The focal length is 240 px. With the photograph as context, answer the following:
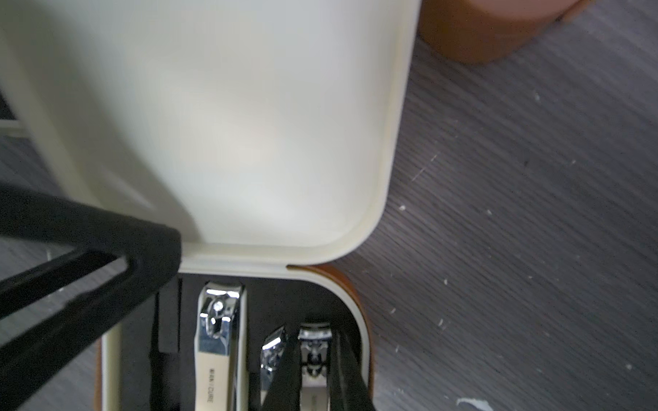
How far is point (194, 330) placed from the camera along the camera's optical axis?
94 millimetres

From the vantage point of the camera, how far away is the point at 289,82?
0.241 ft

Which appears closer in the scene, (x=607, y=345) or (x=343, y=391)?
(x=343, y=391)

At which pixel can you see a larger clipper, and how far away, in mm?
(217, 344), 90 mm

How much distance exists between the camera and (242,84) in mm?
71

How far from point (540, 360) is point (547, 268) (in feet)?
0.121

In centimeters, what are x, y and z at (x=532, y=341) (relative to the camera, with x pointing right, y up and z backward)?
(8.7, -5.4, -10.6)

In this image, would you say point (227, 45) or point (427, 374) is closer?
point (227, 45)

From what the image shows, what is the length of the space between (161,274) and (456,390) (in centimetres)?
12.5

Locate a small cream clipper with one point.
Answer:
(313, 402)

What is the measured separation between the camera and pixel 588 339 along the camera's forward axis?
0.105 m

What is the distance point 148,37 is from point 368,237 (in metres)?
0.096

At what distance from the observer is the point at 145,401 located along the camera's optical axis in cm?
9.7

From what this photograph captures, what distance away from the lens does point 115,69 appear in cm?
6.7

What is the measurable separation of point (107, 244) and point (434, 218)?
0.110 meters

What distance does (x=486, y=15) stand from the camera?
0.257 ft

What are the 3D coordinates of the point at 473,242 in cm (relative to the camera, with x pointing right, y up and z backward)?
(6.1, -1.5, -10.5)

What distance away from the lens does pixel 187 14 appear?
65 millimetres
